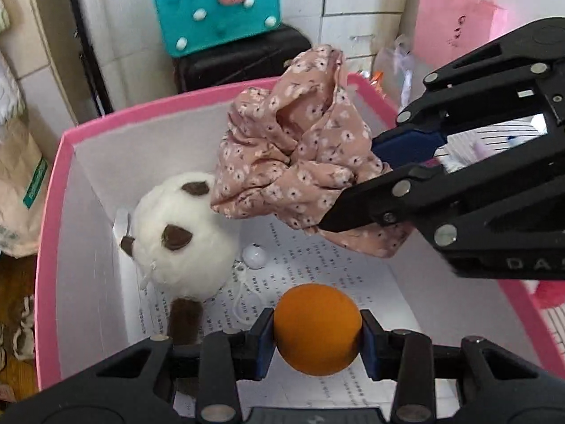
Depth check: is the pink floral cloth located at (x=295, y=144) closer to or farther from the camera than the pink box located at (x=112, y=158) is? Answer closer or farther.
Closer.
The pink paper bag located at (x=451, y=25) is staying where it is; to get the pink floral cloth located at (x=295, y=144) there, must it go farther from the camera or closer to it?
Farther.
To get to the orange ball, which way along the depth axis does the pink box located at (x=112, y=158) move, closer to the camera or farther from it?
Closer.
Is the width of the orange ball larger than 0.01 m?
Yep.
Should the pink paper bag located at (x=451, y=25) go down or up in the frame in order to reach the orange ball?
Down.
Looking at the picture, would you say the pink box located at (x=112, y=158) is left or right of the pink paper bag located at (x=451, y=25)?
Left.
